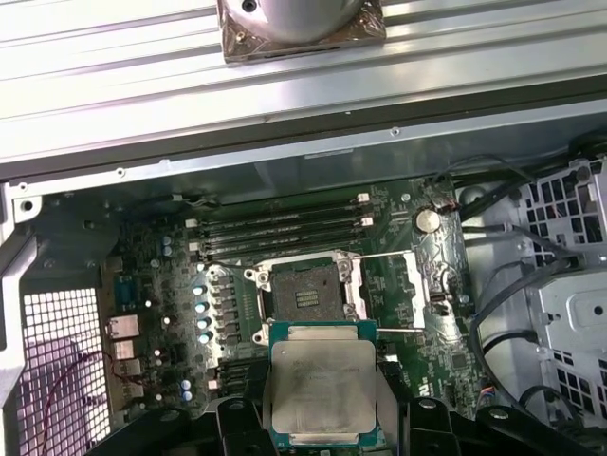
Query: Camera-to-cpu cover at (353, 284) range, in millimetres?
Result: Approximately 318 millimeters
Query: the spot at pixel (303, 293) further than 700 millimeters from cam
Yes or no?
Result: No
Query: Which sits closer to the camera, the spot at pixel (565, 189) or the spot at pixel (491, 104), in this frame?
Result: The spot at pixel (491, 104)
